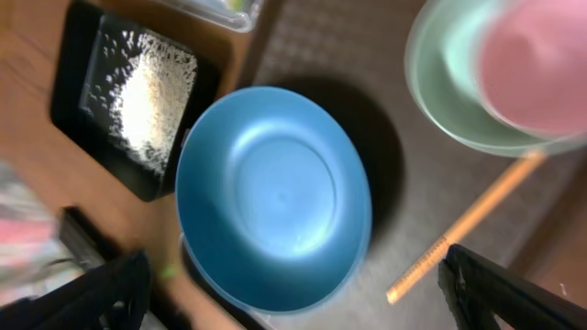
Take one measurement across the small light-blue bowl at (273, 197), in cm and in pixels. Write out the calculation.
Physical span ≈ 20.1 cm
Edges: (256, 87), (290, 311)
Apparent span = √((290 - 256)² + (311 - 87)²) = 227 px
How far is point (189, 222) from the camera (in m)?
0.308
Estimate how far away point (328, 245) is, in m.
0.280
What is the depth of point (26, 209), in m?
0.583
